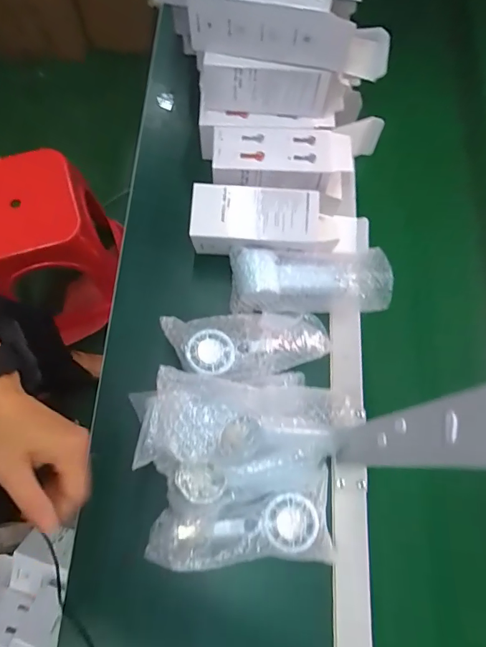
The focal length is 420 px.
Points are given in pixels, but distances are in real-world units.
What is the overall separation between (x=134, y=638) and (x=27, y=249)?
79.6cm

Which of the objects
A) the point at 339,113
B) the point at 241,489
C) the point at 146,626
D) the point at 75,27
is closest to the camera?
the point at 241,489

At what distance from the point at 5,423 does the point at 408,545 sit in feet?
1.752

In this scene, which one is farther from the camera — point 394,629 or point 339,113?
point 339,113

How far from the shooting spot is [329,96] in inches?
22.40

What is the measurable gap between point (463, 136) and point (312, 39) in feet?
2.355

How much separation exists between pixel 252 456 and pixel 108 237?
41.37 inches

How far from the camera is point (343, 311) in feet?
1.810

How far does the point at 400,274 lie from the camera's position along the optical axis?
1.318 metres

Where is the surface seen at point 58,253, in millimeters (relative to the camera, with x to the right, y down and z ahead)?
(-436, -165, 985)

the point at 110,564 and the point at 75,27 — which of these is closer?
the point at 110,564

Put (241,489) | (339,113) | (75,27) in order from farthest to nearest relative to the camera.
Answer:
(75,27), (339,113), (241,489)

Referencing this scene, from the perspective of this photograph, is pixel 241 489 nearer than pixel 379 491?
Yes

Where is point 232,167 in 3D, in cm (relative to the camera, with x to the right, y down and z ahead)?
(-1.4, -21.3, 57.1)

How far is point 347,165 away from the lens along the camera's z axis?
0.565m

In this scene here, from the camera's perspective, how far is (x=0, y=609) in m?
0.619

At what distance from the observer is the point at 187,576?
0.542 m

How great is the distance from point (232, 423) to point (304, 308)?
0.660 feet

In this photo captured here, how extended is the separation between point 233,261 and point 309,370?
0.176m

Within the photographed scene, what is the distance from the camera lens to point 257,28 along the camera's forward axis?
48.9cm

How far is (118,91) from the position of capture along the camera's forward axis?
5.362 feet

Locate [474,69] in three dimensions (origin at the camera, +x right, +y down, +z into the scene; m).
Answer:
(0.533, -0.585, 0.969)

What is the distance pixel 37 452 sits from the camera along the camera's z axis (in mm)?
347
